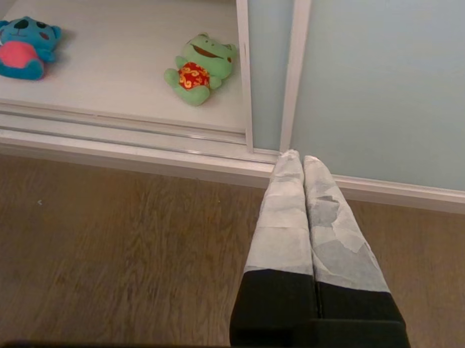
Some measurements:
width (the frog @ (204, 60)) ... 6.2 inches
